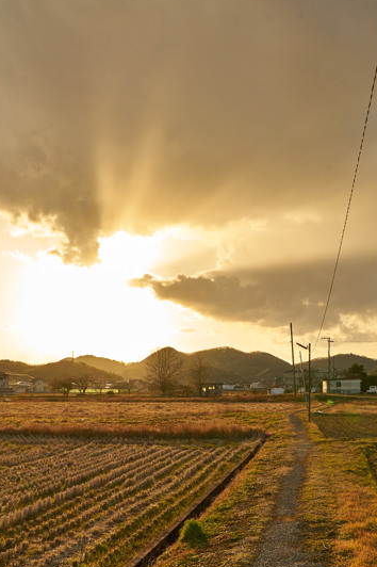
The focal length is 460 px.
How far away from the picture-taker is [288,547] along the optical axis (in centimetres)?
977

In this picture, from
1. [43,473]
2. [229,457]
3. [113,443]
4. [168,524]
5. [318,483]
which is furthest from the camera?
[113,443]

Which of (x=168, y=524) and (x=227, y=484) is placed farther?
(x=227, y=484)

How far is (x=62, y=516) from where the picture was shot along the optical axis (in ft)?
45.2

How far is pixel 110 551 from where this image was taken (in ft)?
35.1

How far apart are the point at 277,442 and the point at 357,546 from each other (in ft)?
67.4

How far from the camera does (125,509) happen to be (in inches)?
565

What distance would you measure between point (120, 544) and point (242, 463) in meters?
12.9

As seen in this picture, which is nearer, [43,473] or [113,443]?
[43,473]

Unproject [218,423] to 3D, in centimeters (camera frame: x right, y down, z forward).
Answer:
(308, 1437, 4401)

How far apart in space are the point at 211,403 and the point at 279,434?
43.8 meters

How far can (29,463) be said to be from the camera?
24.8 meters

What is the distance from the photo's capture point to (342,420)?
44828mm

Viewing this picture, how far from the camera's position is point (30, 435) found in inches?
1512

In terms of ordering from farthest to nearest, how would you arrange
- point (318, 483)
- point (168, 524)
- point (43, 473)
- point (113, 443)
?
point (113, 443) > point (43, 473) > point (318, 483) > point (168, 524)

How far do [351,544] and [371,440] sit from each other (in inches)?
861

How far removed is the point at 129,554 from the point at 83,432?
2815cm

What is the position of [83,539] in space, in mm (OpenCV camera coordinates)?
(-2775, 6898, 11674)

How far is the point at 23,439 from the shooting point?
3632 centimetres

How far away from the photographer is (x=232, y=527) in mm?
11777

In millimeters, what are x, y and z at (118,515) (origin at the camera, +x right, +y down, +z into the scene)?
(-2175, 7369, 13746)

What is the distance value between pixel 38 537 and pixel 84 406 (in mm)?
66589

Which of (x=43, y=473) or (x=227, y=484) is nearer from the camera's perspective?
(x=227, y=484)
